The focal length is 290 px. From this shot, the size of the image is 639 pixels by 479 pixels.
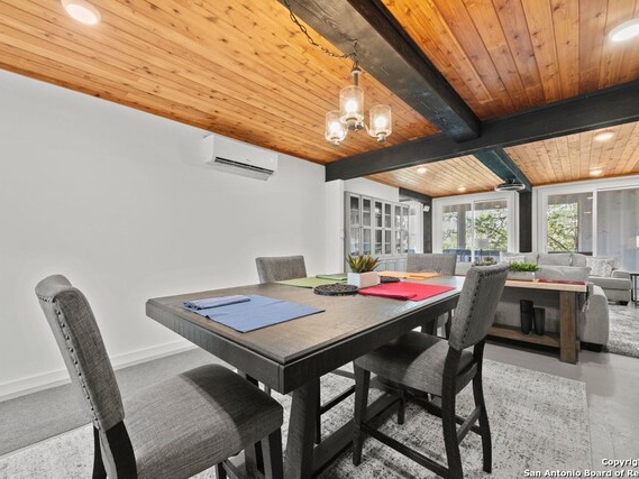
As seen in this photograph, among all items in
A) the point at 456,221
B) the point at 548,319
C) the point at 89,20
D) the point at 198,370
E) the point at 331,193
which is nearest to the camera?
the point at 198,370

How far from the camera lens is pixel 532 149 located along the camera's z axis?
4.07 m

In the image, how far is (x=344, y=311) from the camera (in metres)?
1.17

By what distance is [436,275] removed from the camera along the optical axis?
230cm

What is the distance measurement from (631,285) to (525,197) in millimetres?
2490

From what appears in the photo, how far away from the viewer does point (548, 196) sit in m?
6.58

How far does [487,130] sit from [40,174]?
4.03m

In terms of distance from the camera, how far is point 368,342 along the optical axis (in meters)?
0.93

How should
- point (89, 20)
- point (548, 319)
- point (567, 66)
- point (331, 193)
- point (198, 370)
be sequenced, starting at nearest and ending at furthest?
point (198, 370)
point (89, 20)
point (567, 66)
point (548, 319)
point (331, 193)

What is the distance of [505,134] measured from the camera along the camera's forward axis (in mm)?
2890

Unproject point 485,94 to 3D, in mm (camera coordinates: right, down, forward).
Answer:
(1421, -1238, 2497)

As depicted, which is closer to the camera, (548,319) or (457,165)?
(548,319)

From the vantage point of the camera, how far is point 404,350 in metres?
1.42

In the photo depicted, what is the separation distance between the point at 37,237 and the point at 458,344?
299 cm

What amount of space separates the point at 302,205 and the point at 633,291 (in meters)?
6.18

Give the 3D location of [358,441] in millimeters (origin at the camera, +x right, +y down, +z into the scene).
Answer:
(192, 996, 1427)

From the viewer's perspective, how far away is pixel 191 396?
1021 millimetres

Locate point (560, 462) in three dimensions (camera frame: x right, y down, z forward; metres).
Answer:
(1.19, 1.10, 1.44)

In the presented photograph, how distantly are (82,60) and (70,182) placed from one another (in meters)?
0.97

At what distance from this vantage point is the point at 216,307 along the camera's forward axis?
1234mm

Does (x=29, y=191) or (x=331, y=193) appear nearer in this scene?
(x=29, y=191)

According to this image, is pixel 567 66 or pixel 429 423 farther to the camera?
pixel 567 66

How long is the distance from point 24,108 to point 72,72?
478 millimetres
